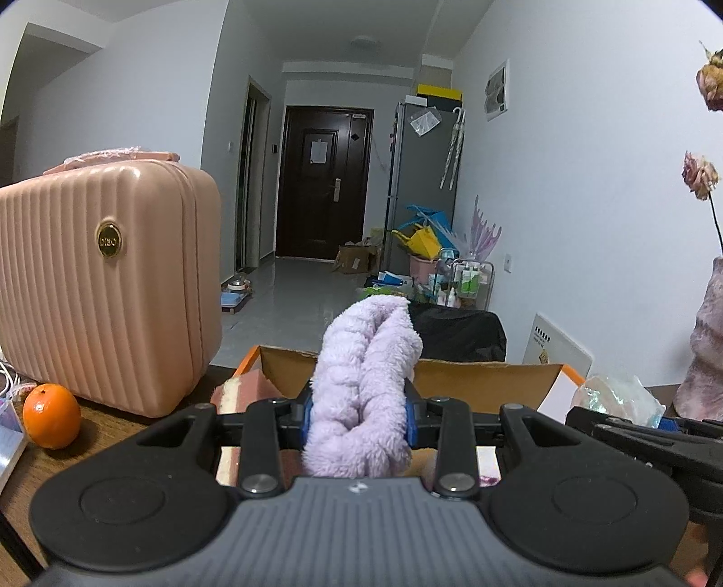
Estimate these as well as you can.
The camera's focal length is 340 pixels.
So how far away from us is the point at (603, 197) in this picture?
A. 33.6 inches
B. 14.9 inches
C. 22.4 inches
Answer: A
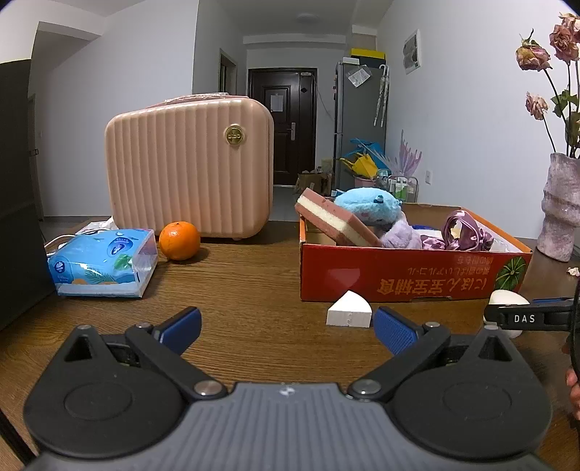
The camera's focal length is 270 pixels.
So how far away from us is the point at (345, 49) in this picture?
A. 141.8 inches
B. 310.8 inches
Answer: A
